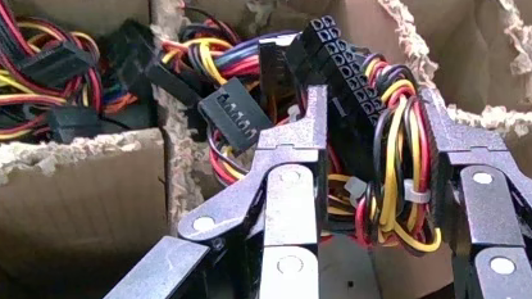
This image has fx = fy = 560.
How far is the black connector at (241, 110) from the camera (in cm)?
21.0
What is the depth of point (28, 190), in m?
0.218
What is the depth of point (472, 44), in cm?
32.3
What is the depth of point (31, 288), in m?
0.310
